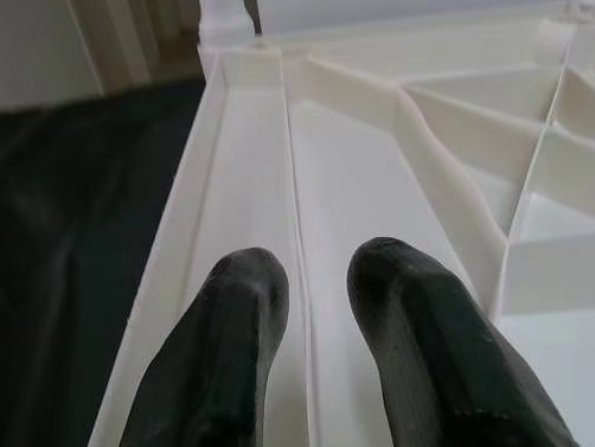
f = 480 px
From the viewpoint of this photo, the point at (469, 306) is seven centimetres away.
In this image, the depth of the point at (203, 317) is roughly seven centimetres.
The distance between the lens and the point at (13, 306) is twenty-seven centimetres.
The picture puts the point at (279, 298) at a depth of nine centimetres.
